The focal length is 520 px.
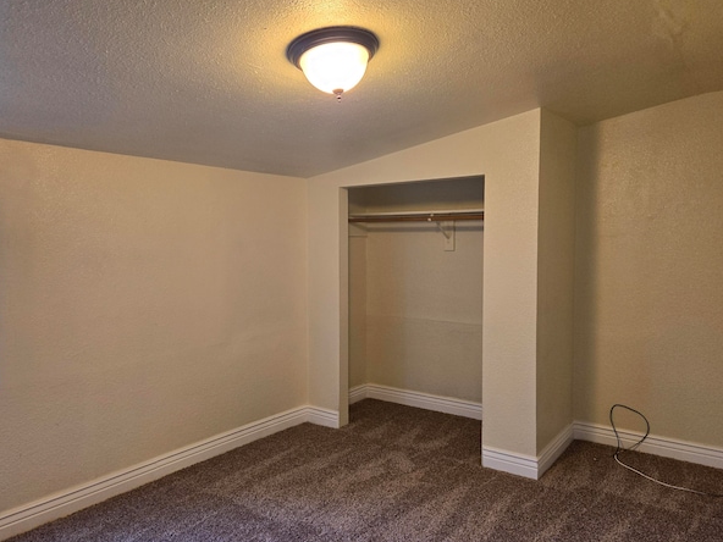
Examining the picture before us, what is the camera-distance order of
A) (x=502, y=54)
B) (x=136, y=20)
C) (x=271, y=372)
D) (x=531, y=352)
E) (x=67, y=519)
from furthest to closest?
(x=271, y=372) → (x=531, y=352) → (x=67, y=519) → (x=502, y=54) → (x=136, y=20)

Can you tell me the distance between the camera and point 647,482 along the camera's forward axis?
111 inches

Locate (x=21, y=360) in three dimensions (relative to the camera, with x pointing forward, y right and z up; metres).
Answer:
(2.32, -1.52, -0.40)

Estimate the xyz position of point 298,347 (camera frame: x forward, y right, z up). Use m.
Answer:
(3.77, -0.46, -0.55)

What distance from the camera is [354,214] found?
4.24 meters

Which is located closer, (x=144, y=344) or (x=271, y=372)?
(x=144, y=344)

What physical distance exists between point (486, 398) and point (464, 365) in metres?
0.90

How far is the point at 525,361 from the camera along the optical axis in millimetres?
2916

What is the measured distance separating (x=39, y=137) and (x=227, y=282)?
1.29 metres

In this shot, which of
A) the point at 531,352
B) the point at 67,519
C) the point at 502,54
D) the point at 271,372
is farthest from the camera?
the point at 271,372

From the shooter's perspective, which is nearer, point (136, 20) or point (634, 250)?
point (136, 20)

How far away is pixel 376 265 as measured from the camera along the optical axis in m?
4.38

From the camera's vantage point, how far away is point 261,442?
3.40 m

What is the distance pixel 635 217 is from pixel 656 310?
1.92 feet

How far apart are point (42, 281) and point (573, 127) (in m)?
3.11

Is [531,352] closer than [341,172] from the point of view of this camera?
Yes

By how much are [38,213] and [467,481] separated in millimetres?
2539

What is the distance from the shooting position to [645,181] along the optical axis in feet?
10.5

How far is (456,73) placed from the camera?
2.20 metres

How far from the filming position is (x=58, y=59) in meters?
1.68

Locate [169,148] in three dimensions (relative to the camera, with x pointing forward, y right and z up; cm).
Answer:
(269, -99, 63)

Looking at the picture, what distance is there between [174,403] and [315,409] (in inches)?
44.7

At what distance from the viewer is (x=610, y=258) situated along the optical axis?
3337 mm
